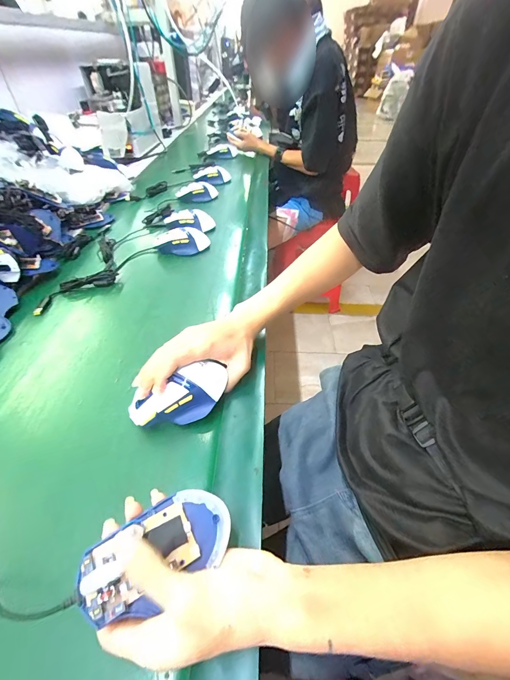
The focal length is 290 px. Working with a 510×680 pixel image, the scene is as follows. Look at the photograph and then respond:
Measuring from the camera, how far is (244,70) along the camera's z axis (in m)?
1.020

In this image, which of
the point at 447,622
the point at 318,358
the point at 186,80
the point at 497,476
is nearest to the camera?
the point at 447,622

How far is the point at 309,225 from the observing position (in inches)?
50.83

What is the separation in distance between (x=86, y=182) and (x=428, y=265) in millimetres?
895

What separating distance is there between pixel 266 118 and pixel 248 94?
0.232 meters

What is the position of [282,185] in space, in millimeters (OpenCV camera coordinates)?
(117, -659, 1258)

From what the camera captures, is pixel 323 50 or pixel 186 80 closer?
pixel 323 50

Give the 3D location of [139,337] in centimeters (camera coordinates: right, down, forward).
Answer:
(-18.1, -0.4, 46.2)

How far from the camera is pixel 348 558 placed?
0.355 metres

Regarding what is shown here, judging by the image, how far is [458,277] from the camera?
0.771 feet

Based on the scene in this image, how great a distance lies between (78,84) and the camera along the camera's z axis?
110.9 centimetres

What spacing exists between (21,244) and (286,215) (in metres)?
0.945

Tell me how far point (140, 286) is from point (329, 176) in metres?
0.990

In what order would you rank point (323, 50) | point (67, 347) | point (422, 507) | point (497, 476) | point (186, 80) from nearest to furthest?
point (497, 476)
point (422, 507)
point (67, 347)
point (323, 50)
point (186, 80)

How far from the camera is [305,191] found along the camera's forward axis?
122.2cm

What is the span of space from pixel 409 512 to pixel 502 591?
0.345 ft

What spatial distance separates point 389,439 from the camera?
1.104 feet

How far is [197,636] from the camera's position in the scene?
18.0cm

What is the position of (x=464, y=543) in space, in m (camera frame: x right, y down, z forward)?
(0.202, 0.195, 0.283)

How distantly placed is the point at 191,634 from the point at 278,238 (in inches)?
49.70

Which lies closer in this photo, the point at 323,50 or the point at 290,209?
the point at 323,50

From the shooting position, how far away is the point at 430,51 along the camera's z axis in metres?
0.212

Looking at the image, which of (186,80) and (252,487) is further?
(186,80)
